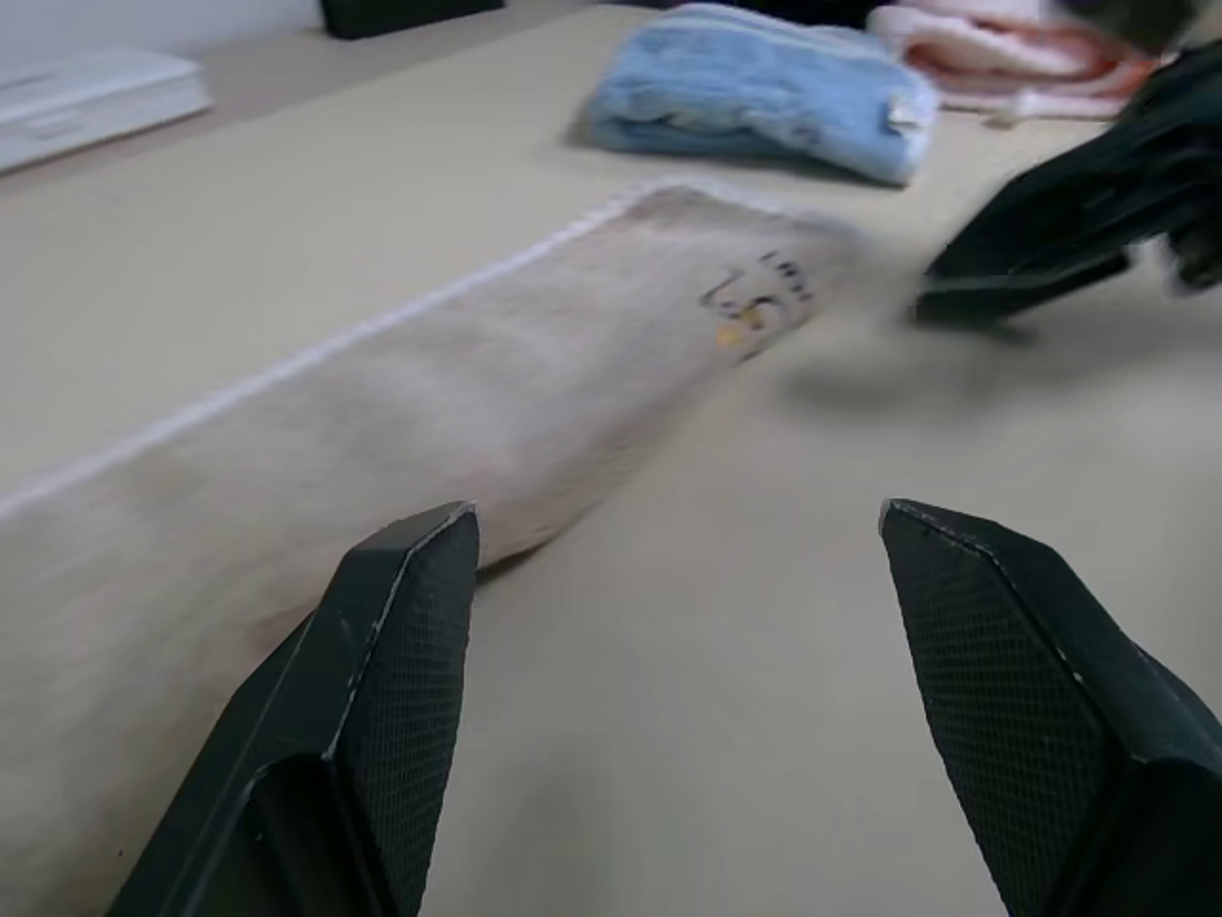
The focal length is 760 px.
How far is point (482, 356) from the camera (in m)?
0.239
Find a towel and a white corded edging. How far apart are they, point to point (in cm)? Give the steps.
Towel: pixel (715, 81), depth ~ 36.6 cm
White corded edging: pixel (125, 449), depth ~ 20.8 cm
Offset in the image plane ~ 26.0 cm
Depth offset = 36.6 - 20.8 = 15.8 cm
Total distance = sqrt(offset in the image plane**2 + depth offset**2) = sqrt(26.0**2 + 15.8**2) = 30.4 cm
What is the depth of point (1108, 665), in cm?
6.3
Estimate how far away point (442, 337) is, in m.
0.248
